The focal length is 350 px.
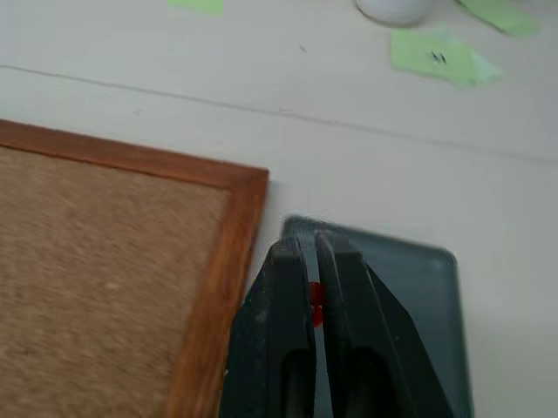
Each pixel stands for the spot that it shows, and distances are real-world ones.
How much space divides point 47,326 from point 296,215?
136 mm

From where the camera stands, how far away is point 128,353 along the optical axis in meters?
0.146

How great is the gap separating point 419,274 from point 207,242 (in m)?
0.118

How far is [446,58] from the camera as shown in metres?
0.339

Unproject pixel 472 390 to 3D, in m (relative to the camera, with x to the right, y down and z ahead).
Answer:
(0.091, 0.084, 0.157)

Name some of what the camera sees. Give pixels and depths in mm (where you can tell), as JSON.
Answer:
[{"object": "dark grey tray", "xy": [432, 287], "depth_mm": 187}, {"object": "red pushpin", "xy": [315, 304]}]

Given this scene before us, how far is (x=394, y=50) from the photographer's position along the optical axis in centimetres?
33.8

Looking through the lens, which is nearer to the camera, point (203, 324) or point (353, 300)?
point (353, 300)

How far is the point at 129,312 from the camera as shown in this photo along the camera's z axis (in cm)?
15.6

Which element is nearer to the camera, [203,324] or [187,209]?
[203,324]

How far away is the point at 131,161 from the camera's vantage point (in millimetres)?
208

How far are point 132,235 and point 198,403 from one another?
0.291 ft

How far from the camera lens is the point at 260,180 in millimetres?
210

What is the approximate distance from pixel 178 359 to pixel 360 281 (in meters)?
0.109

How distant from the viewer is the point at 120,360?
0.470 feet

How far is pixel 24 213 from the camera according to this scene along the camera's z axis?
180 mm

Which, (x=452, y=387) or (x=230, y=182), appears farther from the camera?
(x=230, y=182)

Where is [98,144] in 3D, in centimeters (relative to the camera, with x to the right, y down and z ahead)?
(-11.1, -4.0, 21.5)
